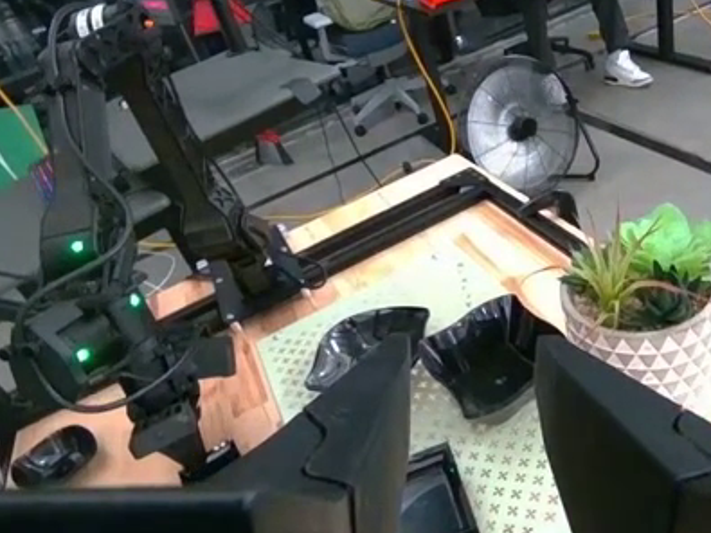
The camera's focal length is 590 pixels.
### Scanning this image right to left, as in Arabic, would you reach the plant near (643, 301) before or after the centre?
before

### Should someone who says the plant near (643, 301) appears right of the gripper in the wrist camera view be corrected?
no

